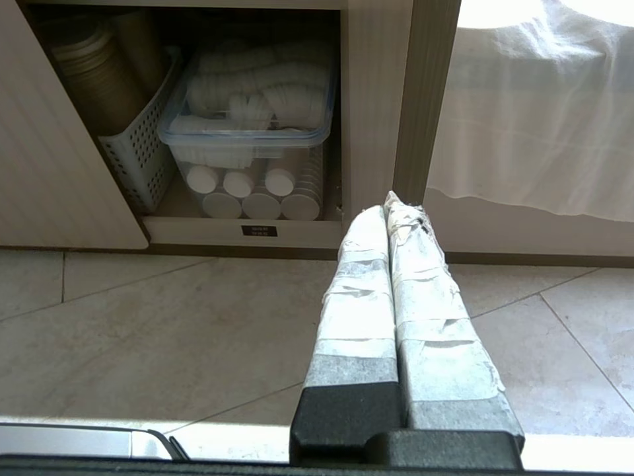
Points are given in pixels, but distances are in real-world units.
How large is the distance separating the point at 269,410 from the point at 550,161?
62.6 centimetres

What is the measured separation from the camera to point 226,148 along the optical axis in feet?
2.449

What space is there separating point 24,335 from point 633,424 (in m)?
1.118

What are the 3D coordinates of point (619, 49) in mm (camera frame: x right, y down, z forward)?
(413, -258, 545)

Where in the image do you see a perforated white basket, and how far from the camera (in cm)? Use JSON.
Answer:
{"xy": [136, 155], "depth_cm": 84.2}

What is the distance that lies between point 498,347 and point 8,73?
0.897m

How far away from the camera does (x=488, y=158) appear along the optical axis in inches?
26.60

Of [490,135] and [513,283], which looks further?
[513,283]

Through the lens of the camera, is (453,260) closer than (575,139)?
No

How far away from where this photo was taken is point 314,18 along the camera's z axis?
1009 mm

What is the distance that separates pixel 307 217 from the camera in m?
0.877

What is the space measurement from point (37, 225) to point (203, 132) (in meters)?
0.415

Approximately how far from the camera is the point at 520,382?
28.93 inches

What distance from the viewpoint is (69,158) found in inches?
28.84

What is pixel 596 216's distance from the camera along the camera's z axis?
74.8cm

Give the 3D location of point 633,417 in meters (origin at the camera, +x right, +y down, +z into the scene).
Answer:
(0.544, 0.309, 0.683)

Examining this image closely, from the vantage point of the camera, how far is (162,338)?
0.833 meters
